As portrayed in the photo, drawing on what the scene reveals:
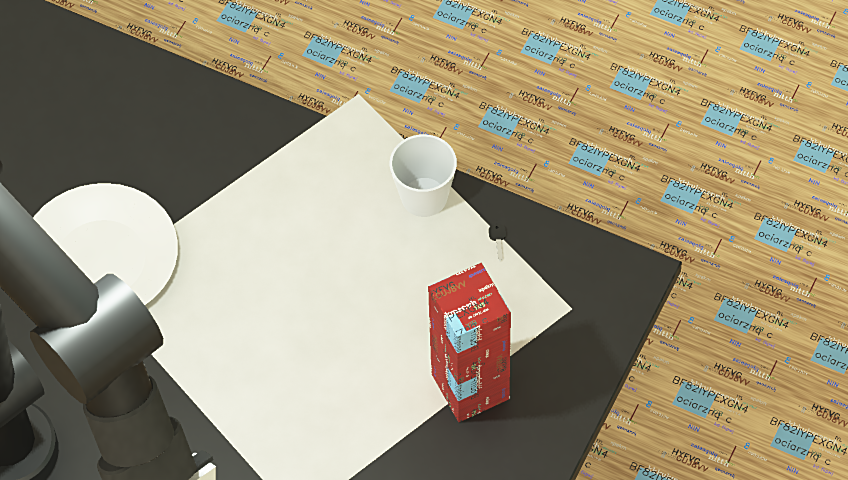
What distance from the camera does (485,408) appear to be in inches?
121.17

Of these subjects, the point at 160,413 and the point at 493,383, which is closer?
the point at 160,413

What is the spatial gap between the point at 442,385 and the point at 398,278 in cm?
16.8

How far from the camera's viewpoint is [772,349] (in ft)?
12.623

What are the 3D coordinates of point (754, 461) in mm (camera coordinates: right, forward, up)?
(475, 3758, -318)

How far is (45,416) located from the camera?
3.052 meters

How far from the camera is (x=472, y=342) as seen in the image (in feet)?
9.570

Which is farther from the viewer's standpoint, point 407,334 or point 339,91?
point 339,91

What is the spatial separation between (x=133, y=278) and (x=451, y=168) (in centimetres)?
40.9

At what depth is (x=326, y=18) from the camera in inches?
163.67

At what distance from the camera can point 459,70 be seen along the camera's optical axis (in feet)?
13.461

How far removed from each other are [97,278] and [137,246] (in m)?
0.064

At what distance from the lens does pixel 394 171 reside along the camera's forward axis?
3172 millimetres

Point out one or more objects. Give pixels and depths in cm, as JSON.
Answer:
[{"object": "cup", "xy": [423, 173], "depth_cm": 323.2}]

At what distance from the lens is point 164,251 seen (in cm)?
318.0

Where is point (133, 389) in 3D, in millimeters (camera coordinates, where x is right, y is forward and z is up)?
(-276, 2483, -142)

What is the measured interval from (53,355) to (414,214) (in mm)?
854

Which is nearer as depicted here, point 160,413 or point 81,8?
point 160,413
